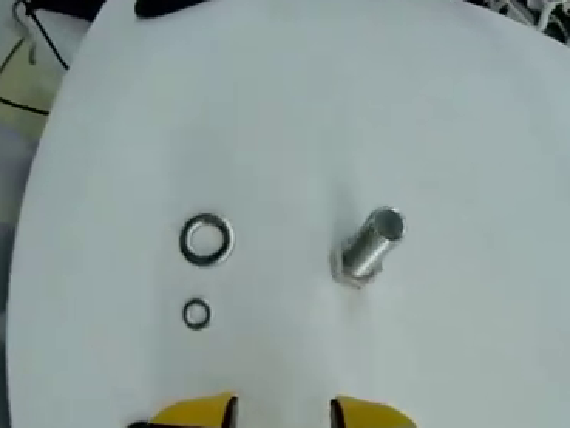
Q1. Need depth of the small washer at 204,220 from the camera.
A1. 20.7 cm

Q2. Could you tell me the width of the small washer at 204,220?
A2. 3.5 cm

